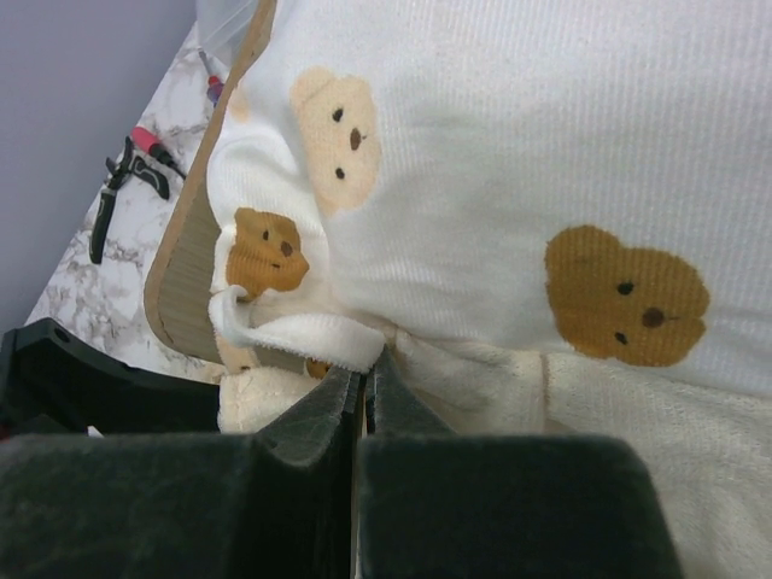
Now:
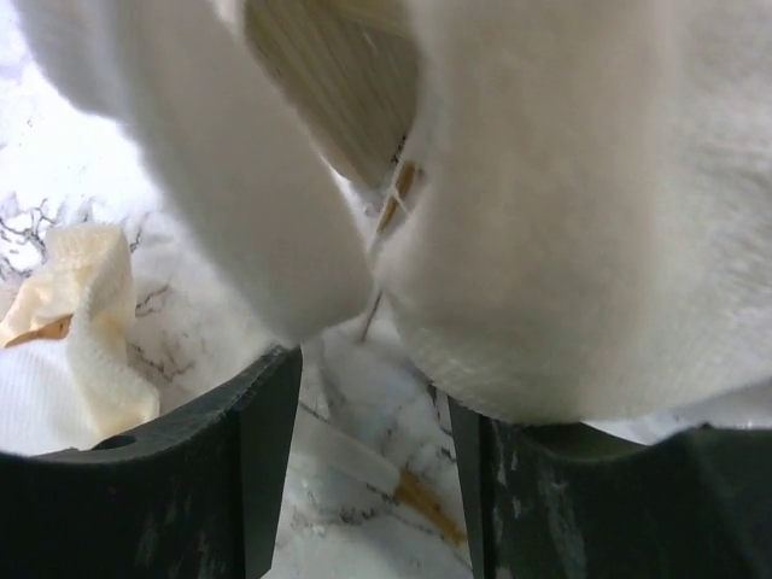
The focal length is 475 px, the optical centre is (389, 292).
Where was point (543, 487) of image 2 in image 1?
on the gripper
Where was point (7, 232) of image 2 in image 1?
hidden
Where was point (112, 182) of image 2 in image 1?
hidden
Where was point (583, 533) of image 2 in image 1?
on the gripper
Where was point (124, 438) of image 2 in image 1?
on the gripper
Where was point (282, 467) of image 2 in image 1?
on the gripper
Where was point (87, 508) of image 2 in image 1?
on the gripper
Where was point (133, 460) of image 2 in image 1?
on the gripper
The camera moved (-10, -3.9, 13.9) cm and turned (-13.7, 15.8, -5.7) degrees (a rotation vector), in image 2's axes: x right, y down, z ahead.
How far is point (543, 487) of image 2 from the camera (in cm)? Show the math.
Match in image 1: it moves with the camera, so can't triangulate
Estimated depth ≈ 5.4 cm
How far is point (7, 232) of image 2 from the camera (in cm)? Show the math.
Match in image 1: hidden, so can't triangulate
Estimated depth ≈ 20.5 cm
